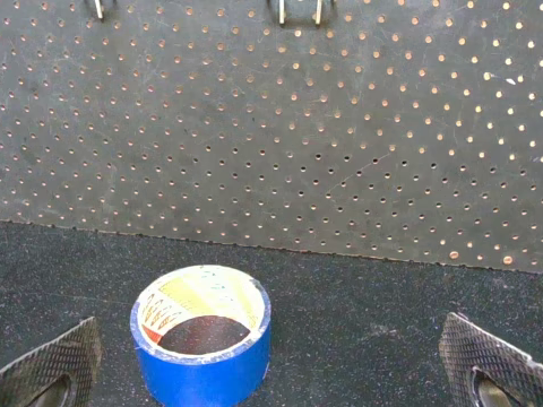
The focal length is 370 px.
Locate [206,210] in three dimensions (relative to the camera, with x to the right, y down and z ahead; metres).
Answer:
(-0.066, 0.008, 0.380)

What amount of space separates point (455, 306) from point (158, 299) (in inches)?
9.41

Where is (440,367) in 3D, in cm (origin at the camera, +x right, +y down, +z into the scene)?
(11.8, 11.5, 25.6)

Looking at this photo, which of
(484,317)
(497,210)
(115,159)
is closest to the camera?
(484,317)

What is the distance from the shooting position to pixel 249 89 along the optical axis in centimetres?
32.2

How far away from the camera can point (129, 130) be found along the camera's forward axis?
359 mm

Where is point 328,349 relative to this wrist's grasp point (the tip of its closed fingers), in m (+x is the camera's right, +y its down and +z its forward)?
(0.041, 0.075, 0.169)

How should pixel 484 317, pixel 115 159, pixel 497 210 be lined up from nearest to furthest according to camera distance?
pixel 484 317 < pixel 497 210 < pixel 115 159

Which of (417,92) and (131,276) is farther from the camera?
(131,276)

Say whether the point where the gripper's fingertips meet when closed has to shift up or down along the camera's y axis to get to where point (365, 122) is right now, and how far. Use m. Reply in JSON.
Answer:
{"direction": "up", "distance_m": 0.101}

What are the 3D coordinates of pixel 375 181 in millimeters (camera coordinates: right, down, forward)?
(94, -20, 338)

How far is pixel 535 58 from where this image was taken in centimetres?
27.8

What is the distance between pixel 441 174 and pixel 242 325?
0.214 meters

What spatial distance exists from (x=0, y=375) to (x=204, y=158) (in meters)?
0.302

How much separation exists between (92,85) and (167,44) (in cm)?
8.8

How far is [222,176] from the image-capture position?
361mm

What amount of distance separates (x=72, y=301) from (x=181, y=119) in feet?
0.603

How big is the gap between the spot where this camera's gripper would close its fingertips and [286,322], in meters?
0.201

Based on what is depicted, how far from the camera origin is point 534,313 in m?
0.303

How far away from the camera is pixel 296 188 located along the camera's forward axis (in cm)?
35.3

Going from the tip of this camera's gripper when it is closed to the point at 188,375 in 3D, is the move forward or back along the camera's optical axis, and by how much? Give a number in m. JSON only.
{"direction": "forward", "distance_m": 0.108}

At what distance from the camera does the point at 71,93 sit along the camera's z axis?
1.158 feet

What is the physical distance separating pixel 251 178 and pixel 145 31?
0.157 m

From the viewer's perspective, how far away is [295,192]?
0.356 m

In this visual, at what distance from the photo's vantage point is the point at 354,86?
30.7 cm

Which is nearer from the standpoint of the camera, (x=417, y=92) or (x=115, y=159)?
(x=417, y=92)

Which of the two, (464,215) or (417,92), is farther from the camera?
(464,215)
